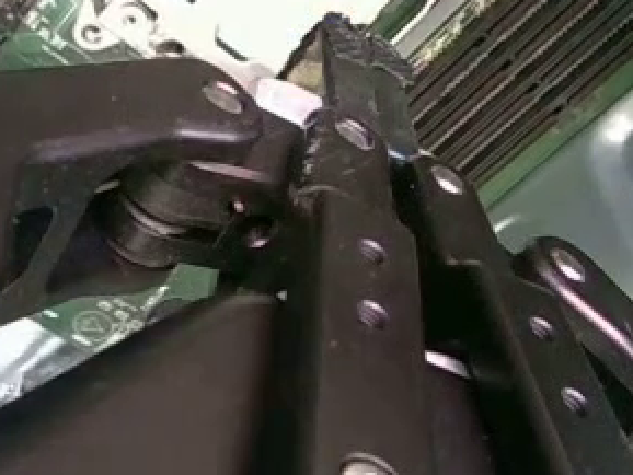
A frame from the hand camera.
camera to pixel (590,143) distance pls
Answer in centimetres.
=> Roughly 23.8 centimetres.
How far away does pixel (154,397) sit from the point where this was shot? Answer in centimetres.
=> Roughly 7.2 centimetres from the viewpoint.
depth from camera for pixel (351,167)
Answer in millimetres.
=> I'd say 116 millimetres.
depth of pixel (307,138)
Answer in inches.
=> I'd say 4.7 inches.
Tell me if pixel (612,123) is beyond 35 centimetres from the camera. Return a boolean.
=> false
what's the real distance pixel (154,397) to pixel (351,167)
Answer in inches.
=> I'd say 2.1 inches.
